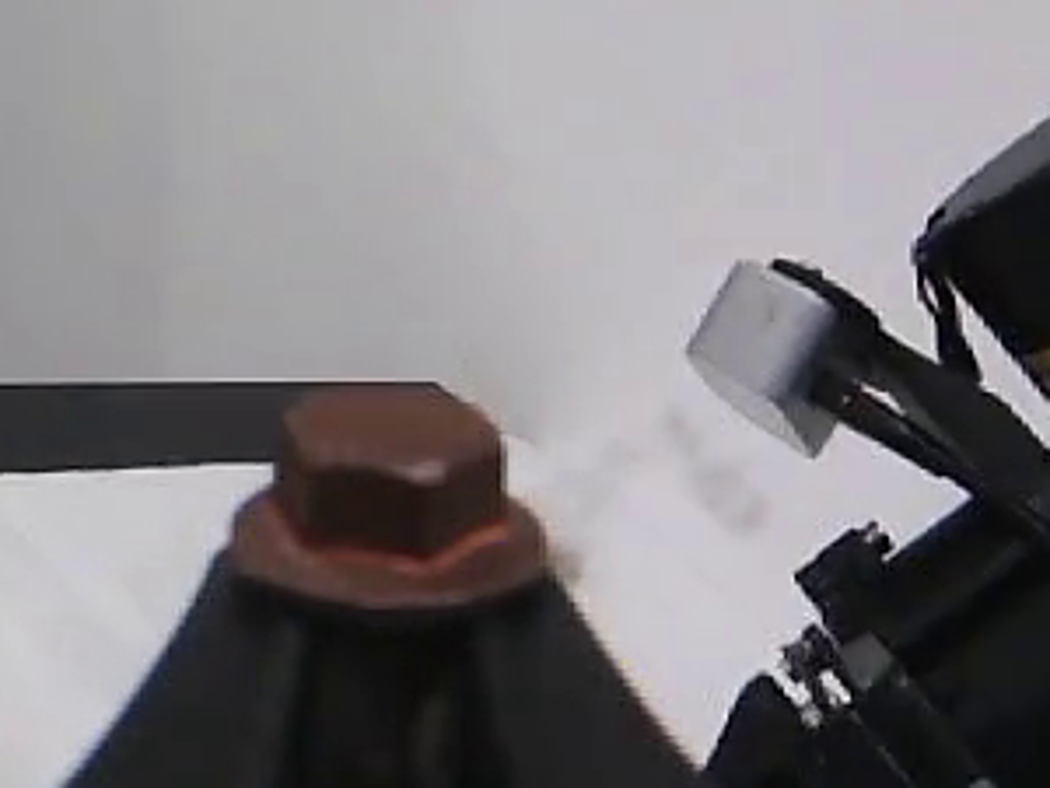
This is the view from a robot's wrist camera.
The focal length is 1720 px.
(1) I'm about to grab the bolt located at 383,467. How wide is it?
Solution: approximately 0.5 inches
